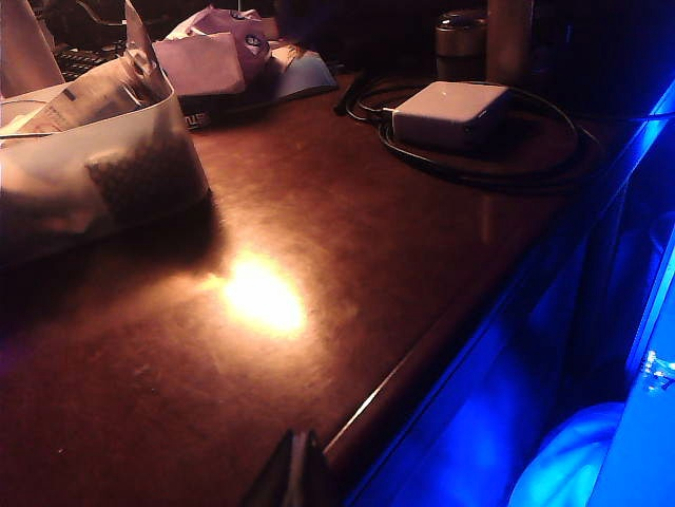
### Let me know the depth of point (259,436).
21 centimetres

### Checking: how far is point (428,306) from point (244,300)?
11 centimetres

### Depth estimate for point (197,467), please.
21 centimetres

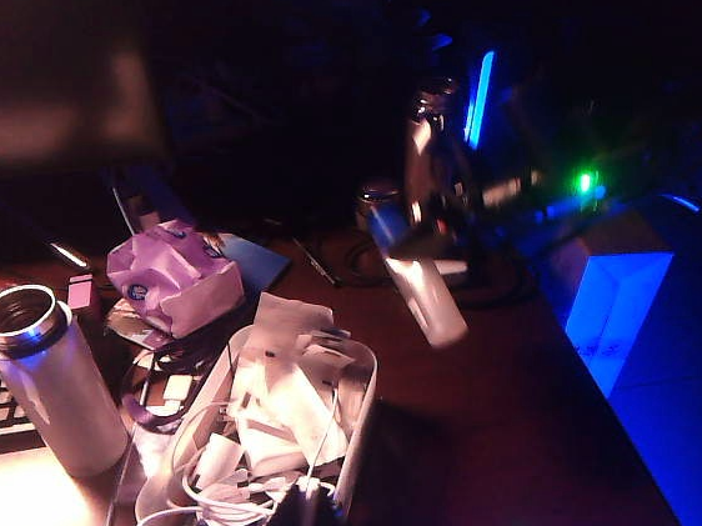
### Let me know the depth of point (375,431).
58 centimetres

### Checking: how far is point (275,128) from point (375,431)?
66 centimetres

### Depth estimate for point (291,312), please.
53 centimetres

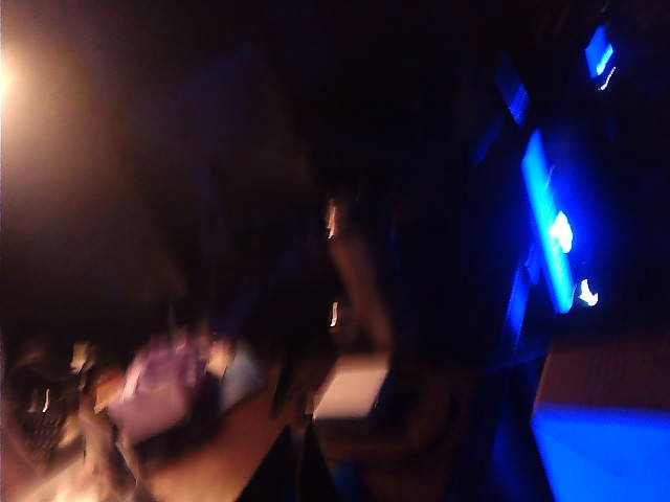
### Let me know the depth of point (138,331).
93 centimetres

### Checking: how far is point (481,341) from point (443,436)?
16 centimetres

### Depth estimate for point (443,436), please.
47 centimetres

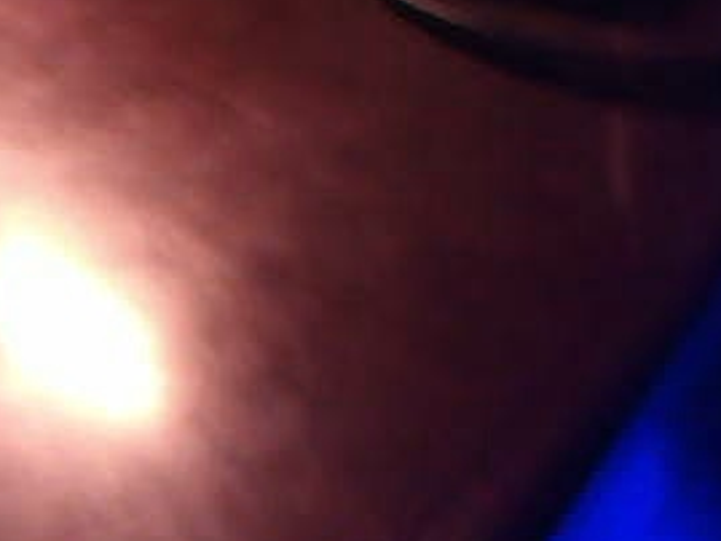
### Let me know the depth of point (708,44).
38 centimetres

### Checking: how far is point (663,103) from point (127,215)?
16 centimetres

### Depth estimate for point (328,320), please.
30 centimetres

